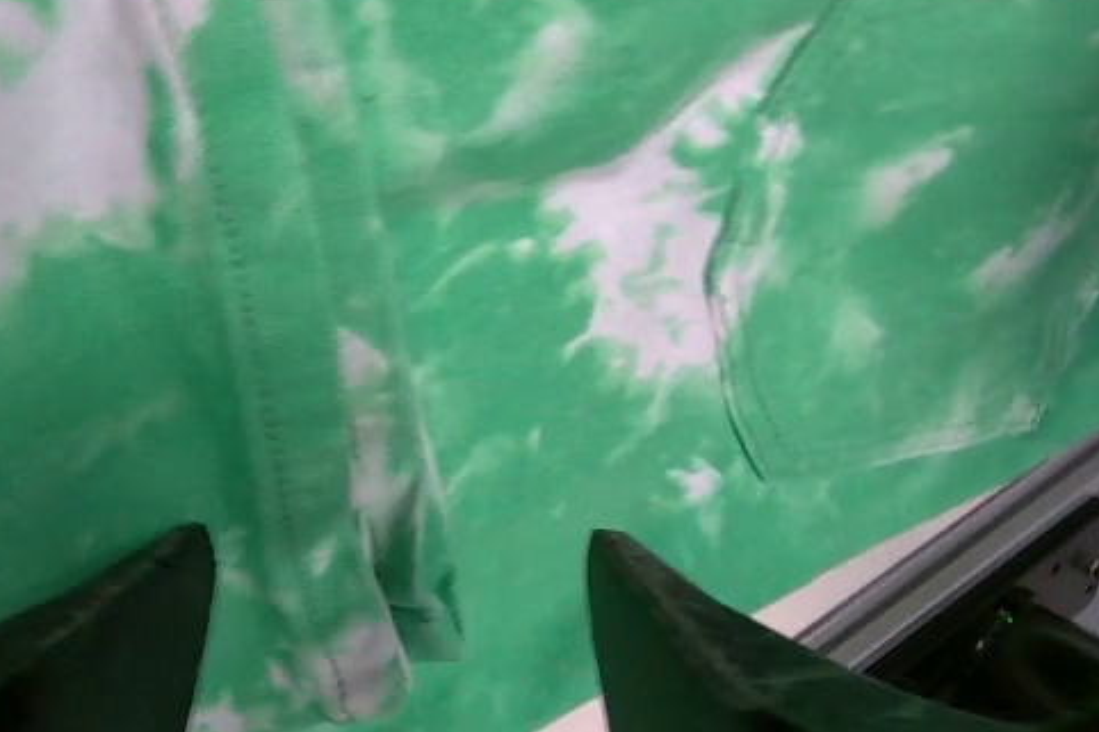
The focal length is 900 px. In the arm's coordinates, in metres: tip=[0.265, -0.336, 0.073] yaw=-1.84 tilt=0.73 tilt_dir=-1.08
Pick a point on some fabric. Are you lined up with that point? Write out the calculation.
Fabric: pixel (728, 229)
Where the gripper would land, going straight down: (338, 499)
Gap right in the picture ~ 0.117 m
Gap up in the picture ~ 0.038 m
Picture right, in the arm's axes = (cos(yaw), sin(yaw)) = (cos(-1.84), sin(-1.84)) = (-0.266, -0.964)
Picture up, in the arm's axes = (-sin(yaw), cos(yaw)) = (0.964, -0.266)
Move = gap right * picture right + gap up * picture up = 0.117 * (-0.266, -0.964) + 0.038 * (0.964, -0.266) = (0.006, -0.123) m
Target = tip + move = (0.265, -0.336) + (0.006, -0.123) = (0.271, -0.459) m
Distance to move = sqrt(0.006**2 + (-0.123)**2) = 0.123 m
Lined up (within 0.02 m)? 0.123 >= 0.02, so no
